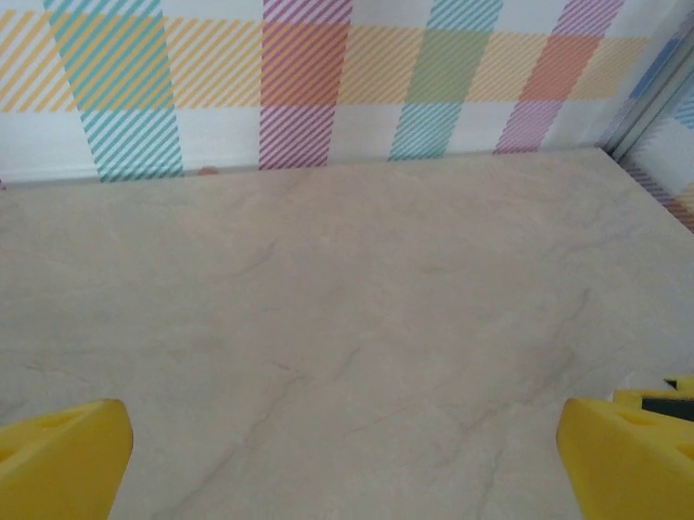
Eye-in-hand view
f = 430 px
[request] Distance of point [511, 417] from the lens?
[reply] approx. 36.0 centimeters
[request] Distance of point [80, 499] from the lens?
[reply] approx. 7.8 centimeters
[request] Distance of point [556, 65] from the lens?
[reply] approx. 55.4 centimeters
